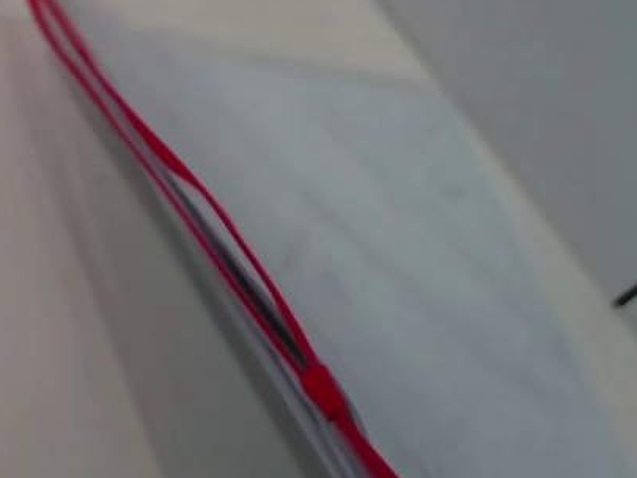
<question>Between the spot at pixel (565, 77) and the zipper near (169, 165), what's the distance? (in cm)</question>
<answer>Best guess: 20.1 cm.</answer>
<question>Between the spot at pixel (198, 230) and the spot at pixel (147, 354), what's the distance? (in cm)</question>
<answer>Best guess: 5.7 cm.</answer>
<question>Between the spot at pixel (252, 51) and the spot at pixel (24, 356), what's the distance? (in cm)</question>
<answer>Best guess: 18.7 cm.</answer>
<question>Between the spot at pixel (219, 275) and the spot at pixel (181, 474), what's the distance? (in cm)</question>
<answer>Best guess: 7.3 cm.</answer>
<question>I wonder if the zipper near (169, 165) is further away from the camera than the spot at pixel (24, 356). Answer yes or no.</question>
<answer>Yes.</answer>
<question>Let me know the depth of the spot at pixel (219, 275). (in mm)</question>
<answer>321 mm, roughly.</answer>
